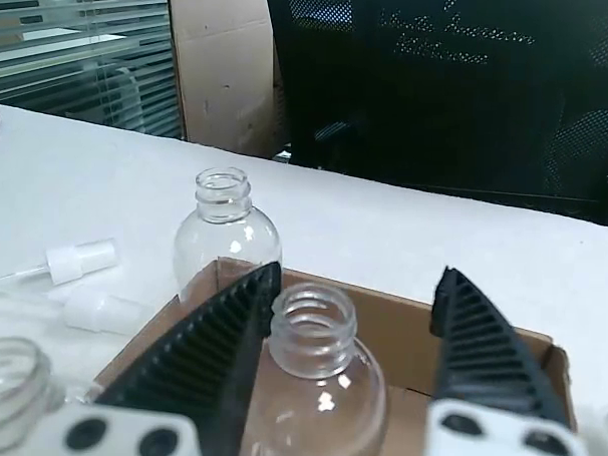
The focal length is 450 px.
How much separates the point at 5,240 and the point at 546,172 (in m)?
0.594

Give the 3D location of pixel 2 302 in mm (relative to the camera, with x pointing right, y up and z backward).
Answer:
(-195, -48, -295)

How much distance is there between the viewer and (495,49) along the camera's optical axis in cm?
51.3

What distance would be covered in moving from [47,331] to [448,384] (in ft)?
0.874

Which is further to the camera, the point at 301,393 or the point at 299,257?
the point at 299,257

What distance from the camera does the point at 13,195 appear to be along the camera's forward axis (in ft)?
1.402

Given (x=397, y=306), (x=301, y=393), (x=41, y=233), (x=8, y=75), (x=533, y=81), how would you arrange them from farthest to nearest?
(x=8, y=75)
(x=533, y=81)
(x=41, y=233)
(x=397, y=306)
(x=301, y=393)

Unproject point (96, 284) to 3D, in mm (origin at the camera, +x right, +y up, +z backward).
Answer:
(-146, -40, -321)

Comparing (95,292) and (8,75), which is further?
(8,75)

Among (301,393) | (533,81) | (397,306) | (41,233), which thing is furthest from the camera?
(533,81)

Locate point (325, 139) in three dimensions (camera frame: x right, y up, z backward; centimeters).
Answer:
(3.1, 12.5, -64.0)

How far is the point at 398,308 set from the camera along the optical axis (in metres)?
0.243

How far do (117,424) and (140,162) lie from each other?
0.486 m

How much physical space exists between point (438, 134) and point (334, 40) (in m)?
0.181

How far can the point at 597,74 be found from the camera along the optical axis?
1.626 feet

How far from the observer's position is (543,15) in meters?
0.480

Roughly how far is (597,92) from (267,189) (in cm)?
39.0

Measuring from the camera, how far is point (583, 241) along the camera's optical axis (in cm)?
44.4

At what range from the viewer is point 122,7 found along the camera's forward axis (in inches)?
42.95

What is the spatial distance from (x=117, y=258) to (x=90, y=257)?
0.065 feet

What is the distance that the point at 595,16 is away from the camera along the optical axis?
0.466 meters

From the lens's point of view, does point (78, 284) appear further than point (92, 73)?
No

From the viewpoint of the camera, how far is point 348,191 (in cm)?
52.2
